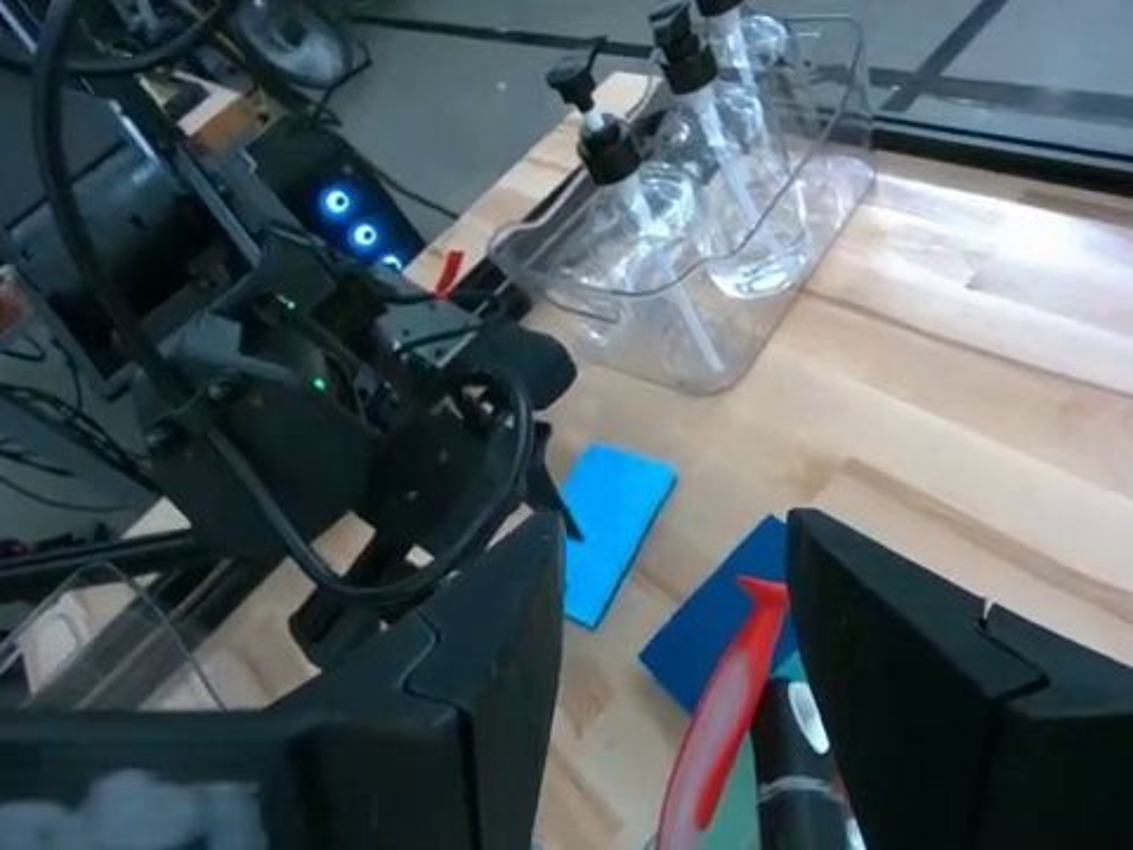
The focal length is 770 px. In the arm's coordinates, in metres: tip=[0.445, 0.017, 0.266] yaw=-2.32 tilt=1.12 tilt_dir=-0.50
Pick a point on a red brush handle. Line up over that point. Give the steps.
Red brush handle: pixel (723, 685)
Where the gripper would land: below the image
Error right in the image ~ -0.056 m
Error up in the image ~ 0.047 m
Image right, in the arm's axes = (cos(yaw), sin(yaw)) = (cos(-2.32), sin(-2.32)) = (-0.681, -0.732)
Image up, in the arm's axes = (-sin(yaw), cos(yaw)) = (0.732, -0.681)
Move = error right * image right + error up * image up = -0.056 * (-0.681, -0.732) + 0.047 * (0.732, -0.681) = (0.073, 0.009) m
Target = tip + move = (0.445, 0.017) + (0.073, 0.009) = (0.518, 0.026) m
Length of the move = sqrt(0.073**2 + 0.009**2) = 0.074 m
Already lined up (within 0.02 m)? 0.074 >= 0.02, so no
